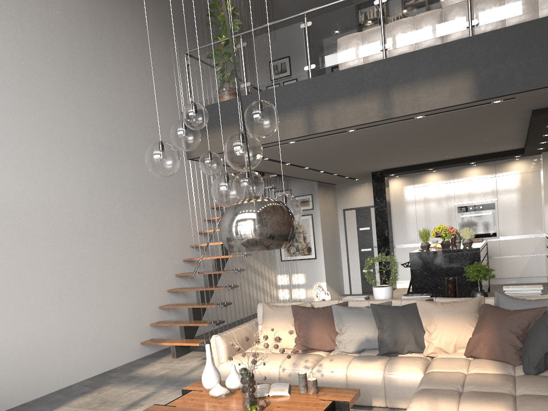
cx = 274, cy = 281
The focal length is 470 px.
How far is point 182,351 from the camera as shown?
21.8 feet

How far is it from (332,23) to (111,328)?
4608 mm

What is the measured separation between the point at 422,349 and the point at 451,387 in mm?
919

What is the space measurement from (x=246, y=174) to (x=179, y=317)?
460 cm

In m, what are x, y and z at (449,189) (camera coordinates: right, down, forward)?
(3.40, -1.78, 9.07)

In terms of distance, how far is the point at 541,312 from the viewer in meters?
3.68

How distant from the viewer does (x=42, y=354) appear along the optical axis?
538 cm

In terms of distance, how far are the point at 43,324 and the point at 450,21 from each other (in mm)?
5398

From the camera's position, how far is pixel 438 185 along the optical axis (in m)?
9.16

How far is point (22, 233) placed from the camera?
17.2 feet

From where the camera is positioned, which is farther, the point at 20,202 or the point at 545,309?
the point at 20,202

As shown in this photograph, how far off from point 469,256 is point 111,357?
4.94m

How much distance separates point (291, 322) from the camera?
4.85 meters

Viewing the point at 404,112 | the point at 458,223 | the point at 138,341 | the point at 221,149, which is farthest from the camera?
the point at 458,223

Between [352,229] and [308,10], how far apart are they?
20.9ft

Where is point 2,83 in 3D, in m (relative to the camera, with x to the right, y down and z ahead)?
(-2.96, -2.16, 5.11)

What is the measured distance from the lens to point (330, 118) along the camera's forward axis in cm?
513

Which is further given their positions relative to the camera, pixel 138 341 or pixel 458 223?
pixel 458 223

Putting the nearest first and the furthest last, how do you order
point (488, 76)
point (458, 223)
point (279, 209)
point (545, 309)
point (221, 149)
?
point (279, 209), point (545, 309), point (488, 76), point (221, 149), point (458, 223)

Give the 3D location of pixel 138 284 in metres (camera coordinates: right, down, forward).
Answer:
(-1.97, 0.05, 6.81)

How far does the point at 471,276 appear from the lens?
15.1 ft

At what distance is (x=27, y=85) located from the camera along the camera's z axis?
5.36 metres

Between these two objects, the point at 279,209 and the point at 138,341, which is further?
the point at 138,341
